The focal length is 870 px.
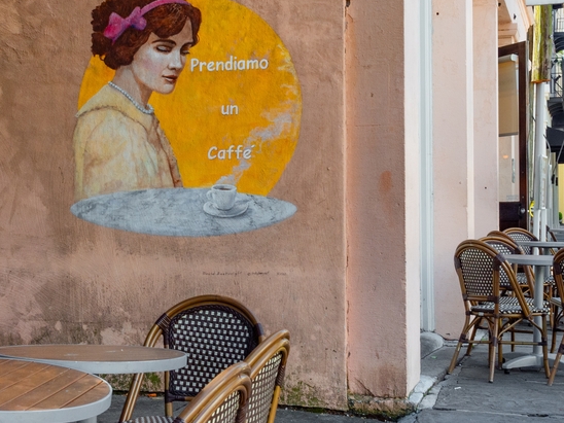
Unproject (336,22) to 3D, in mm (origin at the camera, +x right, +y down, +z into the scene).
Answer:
(366, -1285, 5857)

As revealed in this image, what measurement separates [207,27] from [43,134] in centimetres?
153

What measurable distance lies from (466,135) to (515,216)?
122 inches

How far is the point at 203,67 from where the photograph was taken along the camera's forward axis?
617cm

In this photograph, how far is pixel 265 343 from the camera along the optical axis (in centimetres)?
278

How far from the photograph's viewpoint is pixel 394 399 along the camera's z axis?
582cm

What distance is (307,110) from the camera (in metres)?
5.95

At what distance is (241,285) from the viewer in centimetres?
610

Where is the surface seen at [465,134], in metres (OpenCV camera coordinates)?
(1.86, -0.79, 8.92)

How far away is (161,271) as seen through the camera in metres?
6.27

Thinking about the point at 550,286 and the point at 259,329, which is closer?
the point at 259,329

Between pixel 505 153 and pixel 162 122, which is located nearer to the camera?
pixel 162 122

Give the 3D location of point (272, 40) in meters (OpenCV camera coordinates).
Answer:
(-0.07, -1.19, 5.99)

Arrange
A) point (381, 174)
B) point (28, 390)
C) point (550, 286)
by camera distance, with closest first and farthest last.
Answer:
point (28, 390) → point (381, 174) → point (550, 286)

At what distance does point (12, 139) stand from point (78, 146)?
578mm

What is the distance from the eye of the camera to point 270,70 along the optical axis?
19.7 feet

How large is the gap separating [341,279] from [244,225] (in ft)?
2.56

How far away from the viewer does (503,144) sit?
1405 centimetres

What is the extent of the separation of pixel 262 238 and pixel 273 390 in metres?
3.05

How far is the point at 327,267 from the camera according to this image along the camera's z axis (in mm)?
5892

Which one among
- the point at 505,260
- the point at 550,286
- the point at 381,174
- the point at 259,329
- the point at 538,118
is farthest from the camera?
the point at 538,118

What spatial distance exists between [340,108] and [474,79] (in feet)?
19.6

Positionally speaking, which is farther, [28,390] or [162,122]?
[162,122]
